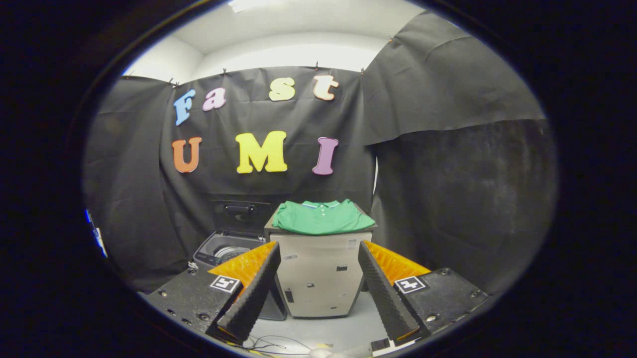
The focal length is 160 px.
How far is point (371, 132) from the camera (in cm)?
89.7
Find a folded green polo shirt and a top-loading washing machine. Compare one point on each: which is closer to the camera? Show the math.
Folded green polo shirt: at (321, 217), depth ≈ 54.6 cm
Top-loading washing machine: at (224, 251), depth ≈ 66.2 cm
Depths: 54.6 < 66.2
Closer: folded green polo shirt
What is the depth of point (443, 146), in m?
0.46
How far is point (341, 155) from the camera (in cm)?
107.7
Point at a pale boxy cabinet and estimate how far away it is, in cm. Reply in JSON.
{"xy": [321, 278], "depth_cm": 54.0}
